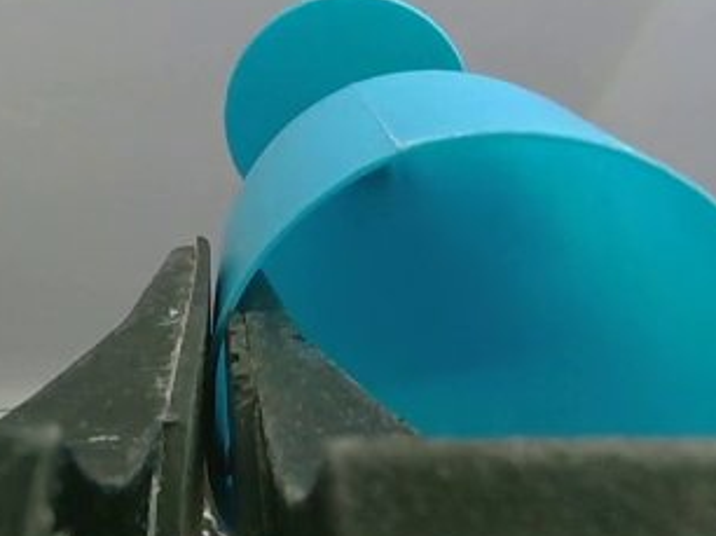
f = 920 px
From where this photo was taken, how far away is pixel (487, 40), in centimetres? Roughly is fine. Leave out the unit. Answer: 89
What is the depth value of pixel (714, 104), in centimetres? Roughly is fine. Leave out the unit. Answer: 93
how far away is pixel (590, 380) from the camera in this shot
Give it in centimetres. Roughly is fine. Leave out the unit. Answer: 17
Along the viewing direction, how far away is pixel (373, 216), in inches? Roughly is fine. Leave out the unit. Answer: 7
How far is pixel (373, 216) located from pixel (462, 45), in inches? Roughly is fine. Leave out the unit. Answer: 29
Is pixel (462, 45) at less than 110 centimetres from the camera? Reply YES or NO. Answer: YES.
